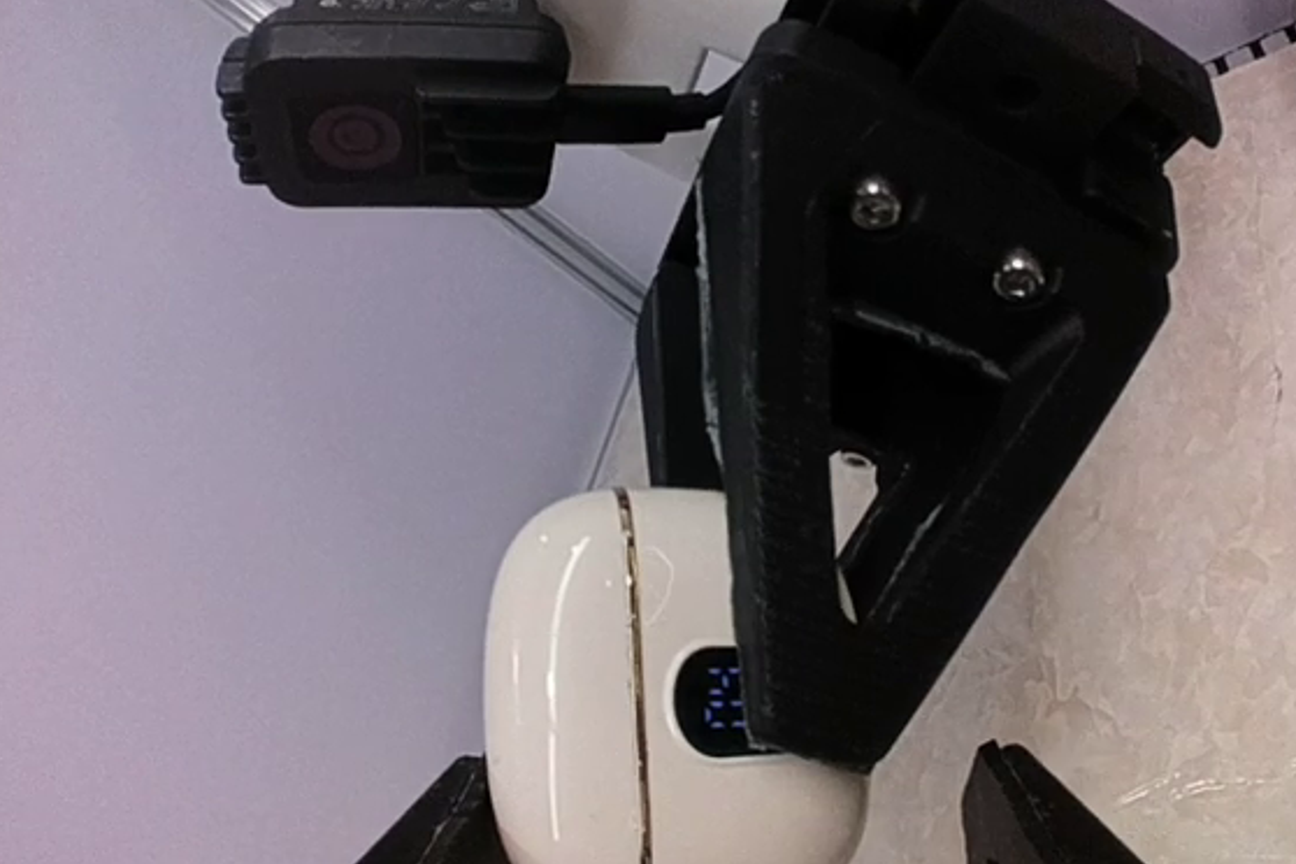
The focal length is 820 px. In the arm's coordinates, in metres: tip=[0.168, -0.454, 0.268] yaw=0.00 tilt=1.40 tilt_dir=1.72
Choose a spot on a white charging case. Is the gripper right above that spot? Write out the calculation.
White charging case: pixel (646, 825)
Going straight down, the gripper lands at: (739, 793)
Gap right in the image: about -0.002 m
Gap up in the image: about -0.008 m
Image right, in the arm's axes = (cos(yaw), sin(yaw)) = (cos(0.00), sin(0.00)) = (1.000, 0.000)
Image up, in the arm's axes = (-sin(yaw), cos(yaw)) = (0.000, 1.000)
Move = gap right * image right + gap up * image up = -0.002 * (1.000, 0.000) + (-0.008) * (0.000, 1.000) = (-0.002, -0.008) m
Goal = tip + move = (0.168, -0.454) + (-0.002, -0.008) = (0.166, -0.462) m
Distance to move = sqrt((-0.002)^2 + (-0.008)^2) = 0.008 m
Lined up (within 0.02 m)? 0.008 < 0.02, so yes
